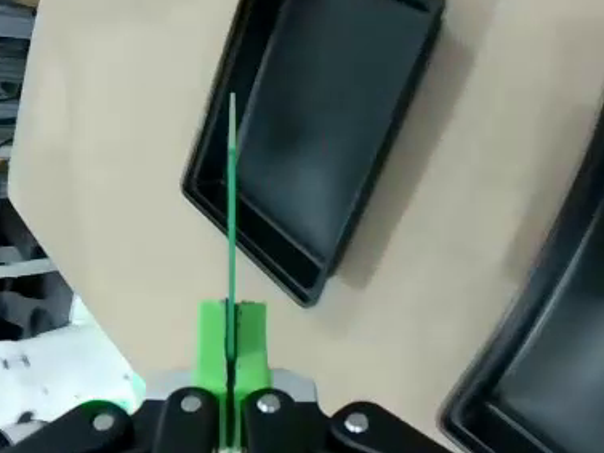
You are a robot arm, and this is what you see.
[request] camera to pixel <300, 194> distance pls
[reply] Depth: 36.1 centimetres.
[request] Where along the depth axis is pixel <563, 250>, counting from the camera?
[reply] 24.2 centimetres or so.
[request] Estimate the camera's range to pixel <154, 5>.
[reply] Pixel <154, 5> sits about 44.6 centimetres away.
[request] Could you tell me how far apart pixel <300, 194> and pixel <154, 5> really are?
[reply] About 22.2 centimetres.
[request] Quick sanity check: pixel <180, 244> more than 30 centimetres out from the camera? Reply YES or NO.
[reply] YES
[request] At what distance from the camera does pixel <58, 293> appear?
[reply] It's 258.2 centimetres away.
